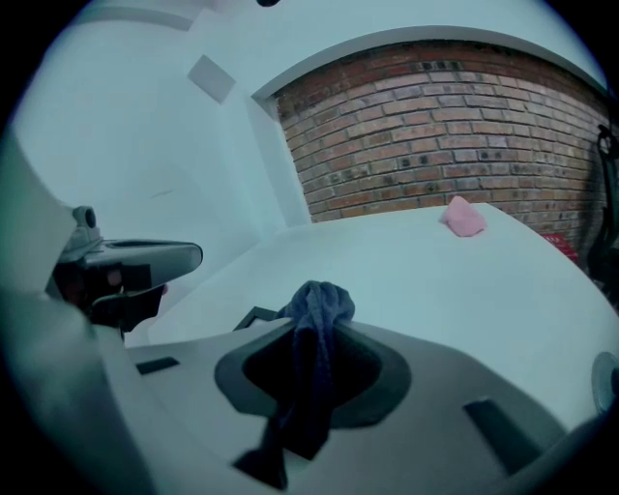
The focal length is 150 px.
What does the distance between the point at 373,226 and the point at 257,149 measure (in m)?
0.553

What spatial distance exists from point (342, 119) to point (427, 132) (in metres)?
0.359

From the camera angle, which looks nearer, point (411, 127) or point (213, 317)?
point (213, 317)

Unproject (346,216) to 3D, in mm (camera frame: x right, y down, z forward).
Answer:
(157, -158, 723)

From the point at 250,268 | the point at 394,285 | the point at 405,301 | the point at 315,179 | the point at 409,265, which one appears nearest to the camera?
the point at 405,301

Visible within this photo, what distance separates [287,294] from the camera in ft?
0.732

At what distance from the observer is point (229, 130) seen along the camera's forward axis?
510 millimetres

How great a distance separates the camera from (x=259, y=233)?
27.16 inches

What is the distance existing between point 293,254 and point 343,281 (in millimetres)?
177

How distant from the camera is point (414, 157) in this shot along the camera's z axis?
48.0cm

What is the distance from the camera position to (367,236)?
1.081ft

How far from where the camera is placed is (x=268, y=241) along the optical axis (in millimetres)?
544

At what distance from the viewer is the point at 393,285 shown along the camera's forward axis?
6.90 inches

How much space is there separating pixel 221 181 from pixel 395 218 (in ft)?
2.168

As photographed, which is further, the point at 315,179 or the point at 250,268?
the point at 315,179

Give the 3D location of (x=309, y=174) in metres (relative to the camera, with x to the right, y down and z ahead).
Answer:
(-0.034, -0.370, 0.697)

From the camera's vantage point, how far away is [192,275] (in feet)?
1.351
